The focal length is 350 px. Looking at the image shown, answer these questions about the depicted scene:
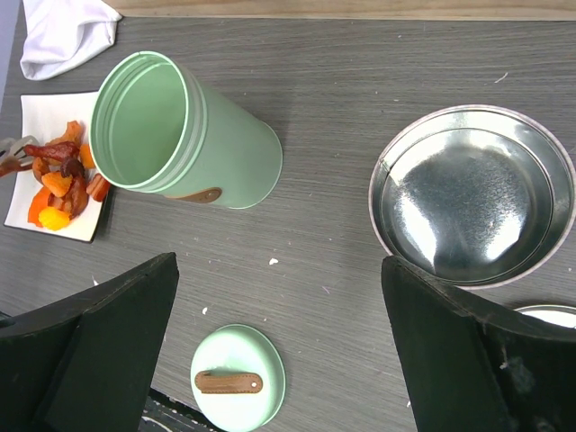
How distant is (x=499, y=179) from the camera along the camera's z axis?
29.3 cm

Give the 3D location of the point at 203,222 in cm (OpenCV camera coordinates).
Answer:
(-9.5, 0.3, 42.3)

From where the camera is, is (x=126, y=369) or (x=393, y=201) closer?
(x=126, y=369)

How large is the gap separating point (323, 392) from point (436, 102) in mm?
299

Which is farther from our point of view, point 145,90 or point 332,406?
point 332,406

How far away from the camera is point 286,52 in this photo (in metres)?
0.393

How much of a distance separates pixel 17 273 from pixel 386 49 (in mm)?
636

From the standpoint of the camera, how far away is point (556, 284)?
27.7 cm

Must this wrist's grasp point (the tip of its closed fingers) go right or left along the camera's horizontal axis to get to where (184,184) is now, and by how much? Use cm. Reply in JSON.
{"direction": "left", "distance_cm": 7.6}

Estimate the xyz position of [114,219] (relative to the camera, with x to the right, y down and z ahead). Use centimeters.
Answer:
(-23.3, -0.1, 48.7)

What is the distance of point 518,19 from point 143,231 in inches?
18.01

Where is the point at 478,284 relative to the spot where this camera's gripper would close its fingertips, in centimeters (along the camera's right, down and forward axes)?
(14.2, 2.9, 10.2)

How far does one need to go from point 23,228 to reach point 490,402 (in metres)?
0.642

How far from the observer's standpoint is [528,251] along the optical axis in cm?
26.6

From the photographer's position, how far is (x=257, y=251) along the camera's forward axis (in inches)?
15.35

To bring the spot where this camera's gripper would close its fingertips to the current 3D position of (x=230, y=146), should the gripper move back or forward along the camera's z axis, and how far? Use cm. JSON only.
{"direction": "forward", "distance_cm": 14.6}

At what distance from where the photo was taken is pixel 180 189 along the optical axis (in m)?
0.284

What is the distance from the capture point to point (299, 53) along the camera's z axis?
0.387 meters

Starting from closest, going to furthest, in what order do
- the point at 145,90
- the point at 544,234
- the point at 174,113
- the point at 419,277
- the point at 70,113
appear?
the point at 419,277, the point at 544,234, the point at 145,90, the point at 174,113, the point at 70,113

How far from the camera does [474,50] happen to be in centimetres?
31.4

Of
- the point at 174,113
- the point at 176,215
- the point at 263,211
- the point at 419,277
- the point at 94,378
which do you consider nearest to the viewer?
the point at 94,378

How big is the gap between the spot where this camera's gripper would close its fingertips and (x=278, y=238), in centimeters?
23.1

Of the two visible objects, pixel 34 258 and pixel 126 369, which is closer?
pixel 126 369

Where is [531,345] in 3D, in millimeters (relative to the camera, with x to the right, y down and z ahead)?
(43, 22, 61)

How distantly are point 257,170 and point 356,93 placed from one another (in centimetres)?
12.8

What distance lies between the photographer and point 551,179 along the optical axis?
265mm
